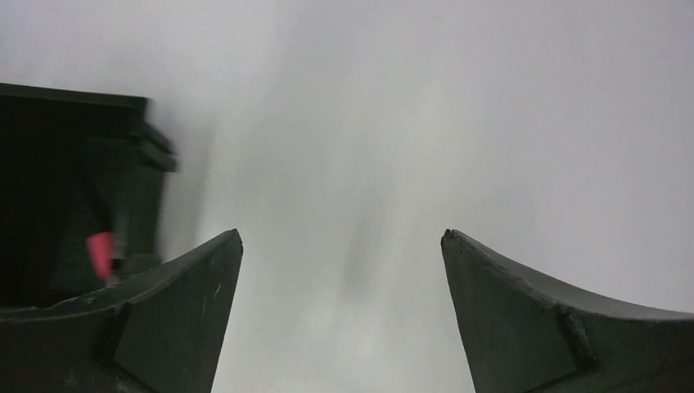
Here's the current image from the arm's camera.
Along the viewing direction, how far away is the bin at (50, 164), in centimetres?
I'd say 30.8 centimetres.
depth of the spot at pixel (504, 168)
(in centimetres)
It's 36.5 centimetres away.
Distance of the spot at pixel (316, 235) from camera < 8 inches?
no
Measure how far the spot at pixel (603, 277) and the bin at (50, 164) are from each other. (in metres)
Approximately 0.533 metres.
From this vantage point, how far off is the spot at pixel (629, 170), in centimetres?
37.9 centimetres, roughly.
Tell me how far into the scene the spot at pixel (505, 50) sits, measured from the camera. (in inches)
The camera is 15.3 inches from the spot at pixel (505, 50).
